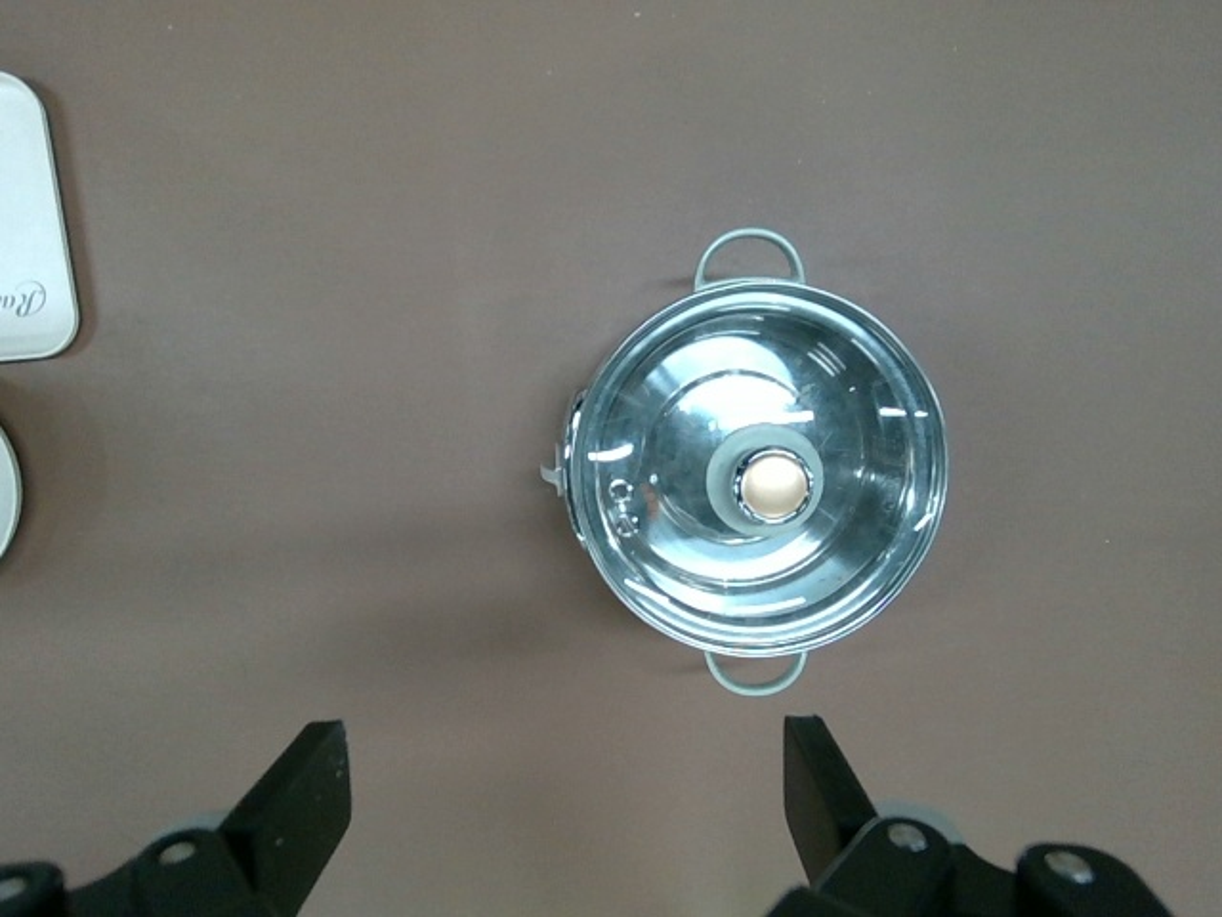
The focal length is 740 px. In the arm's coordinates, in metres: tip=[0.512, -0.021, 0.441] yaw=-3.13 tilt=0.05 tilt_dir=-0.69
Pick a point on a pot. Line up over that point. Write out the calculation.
Pot: at (749, 472)
Spot straight below the gripper: (613, 508)
Error right in the picture ≈ 0.081 m
Error up in the picture ≈ 0.029 m
Picture right, in the arm's axes = (cos(yaw), sin(yaw)) = (cos(-3.13), sin(-3.13)) = (-1.000, -0.012)
Picture up, in the arm's axes = (-sin(yaw), cos(yaw)) = (0.012, -1.000)
Move = error right * picture right + error up * picture up = 0.081 * (-1.000, -0.012) + 0.029 * (0.012, -1.000) = (-0.081, -0.030) m
Goal = tip + move = (0.512, -0.021) + (-0.081, -0.030) = (0.431, -0.051) m
Length of the move = sqrt((-0.081)^2 + (-0.030)^2) = 0.086 m
Lined up to begin with (within 0.02 m)? 0.086 >= 0.02, so no
